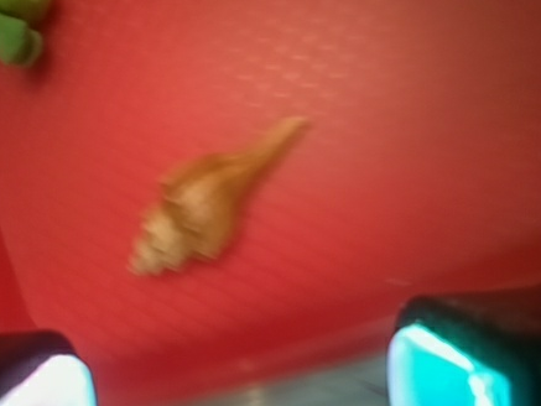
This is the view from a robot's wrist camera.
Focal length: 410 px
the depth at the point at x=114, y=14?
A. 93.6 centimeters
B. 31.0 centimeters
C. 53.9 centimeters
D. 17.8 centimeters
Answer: D.
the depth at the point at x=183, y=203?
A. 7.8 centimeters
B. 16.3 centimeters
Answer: B.
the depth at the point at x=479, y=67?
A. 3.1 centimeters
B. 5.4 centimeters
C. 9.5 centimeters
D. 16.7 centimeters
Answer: D.
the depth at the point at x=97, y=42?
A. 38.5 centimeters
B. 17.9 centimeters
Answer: B.
